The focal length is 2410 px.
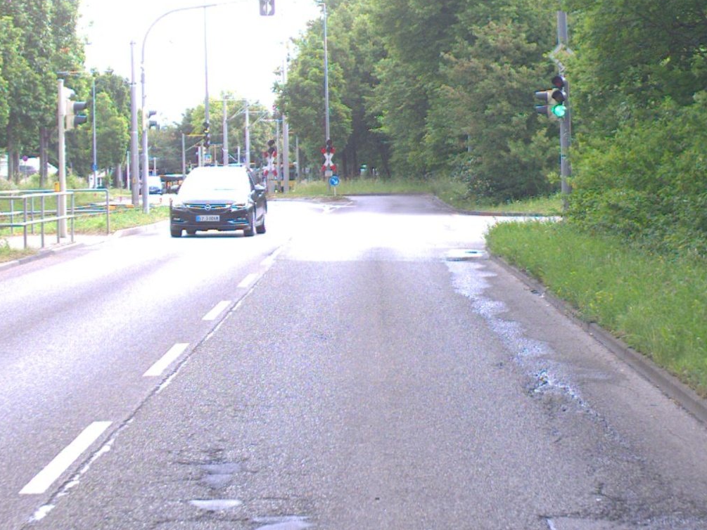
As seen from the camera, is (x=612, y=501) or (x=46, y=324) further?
(x=46, y=324)

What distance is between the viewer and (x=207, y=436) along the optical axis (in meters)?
13.5

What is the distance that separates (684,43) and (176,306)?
46.5ft

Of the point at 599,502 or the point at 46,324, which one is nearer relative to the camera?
the point at 599,502

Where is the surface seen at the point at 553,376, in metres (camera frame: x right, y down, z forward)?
(1.45, 0.81, 17.56)

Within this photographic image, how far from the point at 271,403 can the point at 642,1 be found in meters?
17.3

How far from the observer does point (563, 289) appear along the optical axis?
2726cm

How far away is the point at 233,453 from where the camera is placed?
1288 centimetres

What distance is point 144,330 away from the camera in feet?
72.1

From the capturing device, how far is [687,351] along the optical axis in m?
16.6

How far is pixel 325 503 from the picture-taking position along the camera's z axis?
1100 centimetres

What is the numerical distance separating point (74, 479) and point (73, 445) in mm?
1555

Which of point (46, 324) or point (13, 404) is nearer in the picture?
point (13, 404)

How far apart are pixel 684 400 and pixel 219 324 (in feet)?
26.4

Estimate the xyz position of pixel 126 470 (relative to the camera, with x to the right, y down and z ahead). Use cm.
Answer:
(-113, 102, 1204)

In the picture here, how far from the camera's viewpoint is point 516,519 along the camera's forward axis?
10471 mm

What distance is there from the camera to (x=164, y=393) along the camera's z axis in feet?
52.6

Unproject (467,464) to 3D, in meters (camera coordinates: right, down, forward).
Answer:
(0.59, 1.02, 12.42)

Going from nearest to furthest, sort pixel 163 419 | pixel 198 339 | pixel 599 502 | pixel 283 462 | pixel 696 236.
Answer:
pixel 599 502, pixel 283 462, pixel 163 419, pixel 198 339, pixel 696 236

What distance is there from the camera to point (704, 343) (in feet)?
54.0

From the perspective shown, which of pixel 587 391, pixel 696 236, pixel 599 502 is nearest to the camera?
pixel 599 502

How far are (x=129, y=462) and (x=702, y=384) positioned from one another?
14.6ft

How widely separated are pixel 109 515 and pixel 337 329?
11.6 metres
